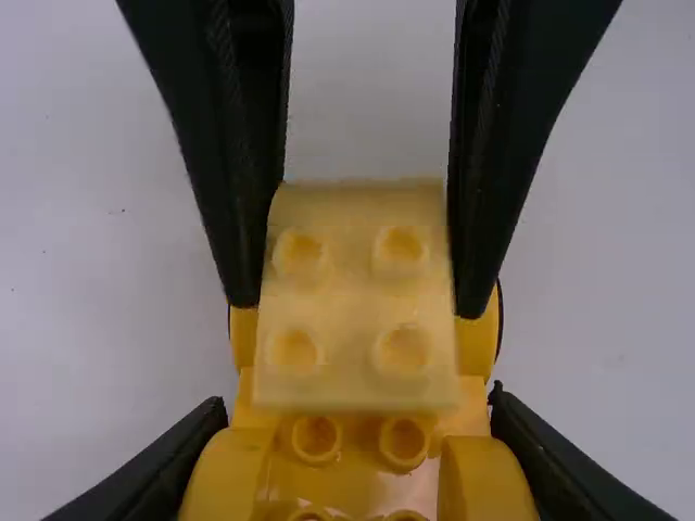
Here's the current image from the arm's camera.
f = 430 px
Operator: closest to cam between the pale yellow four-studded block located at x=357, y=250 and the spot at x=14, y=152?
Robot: the pale yellow four-studded block located at x=357, y=250
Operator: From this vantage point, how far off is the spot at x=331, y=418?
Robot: ~7.6 cm
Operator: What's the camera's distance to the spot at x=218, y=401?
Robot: ~8.9 cm
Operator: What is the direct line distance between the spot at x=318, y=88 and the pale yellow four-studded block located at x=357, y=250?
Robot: ~12.5 cm
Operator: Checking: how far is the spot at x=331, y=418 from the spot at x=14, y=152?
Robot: ~16.2 cm
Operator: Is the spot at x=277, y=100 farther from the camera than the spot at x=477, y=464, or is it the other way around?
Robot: the spot at x=277, y=100
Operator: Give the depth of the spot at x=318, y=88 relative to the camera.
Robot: ~18.0 cm
